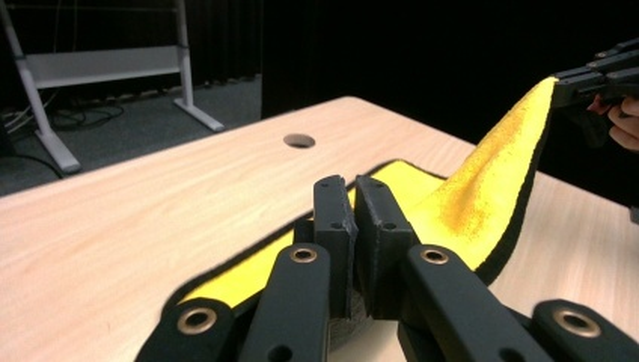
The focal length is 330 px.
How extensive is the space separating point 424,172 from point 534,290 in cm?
20.3

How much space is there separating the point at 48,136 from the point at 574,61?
7.099 feet

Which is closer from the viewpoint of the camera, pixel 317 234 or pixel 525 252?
pixel 317 234

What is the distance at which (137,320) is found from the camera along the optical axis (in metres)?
0.238

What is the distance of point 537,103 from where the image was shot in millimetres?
280

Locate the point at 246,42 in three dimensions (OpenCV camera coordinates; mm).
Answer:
(-599, -1129, 2664)

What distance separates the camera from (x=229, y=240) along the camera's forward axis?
31.6cm

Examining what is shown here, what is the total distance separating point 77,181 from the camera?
35.8cm

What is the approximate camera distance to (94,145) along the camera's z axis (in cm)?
165.4

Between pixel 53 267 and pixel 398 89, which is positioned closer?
pixel 53 267

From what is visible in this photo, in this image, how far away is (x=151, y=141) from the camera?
1.763m

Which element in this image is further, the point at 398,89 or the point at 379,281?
the point at 398,89

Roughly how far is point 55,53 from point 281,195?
5.856 feet

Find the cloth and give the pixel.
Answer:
(483, 187)

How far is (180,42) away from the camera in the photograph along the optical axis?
6.154 ft

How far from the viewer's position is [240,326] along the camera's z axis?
2.41 inches

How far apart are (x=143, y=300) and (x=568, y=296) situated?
0.382 metres

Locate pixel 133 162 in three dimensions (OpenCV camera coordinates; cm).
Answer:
(-23.0, -2.4, 40.1)
